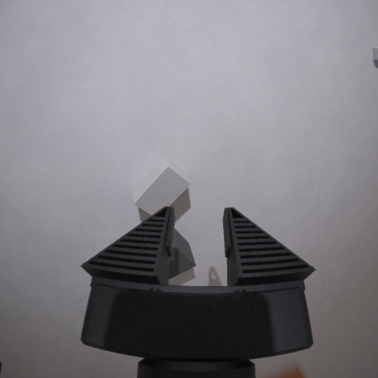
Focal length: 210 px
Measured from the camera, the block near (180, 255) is 0.19 meters away.
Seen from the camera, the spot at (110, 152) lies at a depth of 0.16 meters.
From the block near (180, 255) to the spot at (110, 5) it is 0.22 meters.
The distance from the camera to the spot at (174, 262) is 0.20 meters.
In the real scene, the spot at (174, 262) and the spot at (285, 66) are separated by 0.21 meters, point to point.
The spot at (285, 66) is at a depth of 0.15 meters.
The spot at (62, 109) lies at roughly 0.13 meters from the camera.
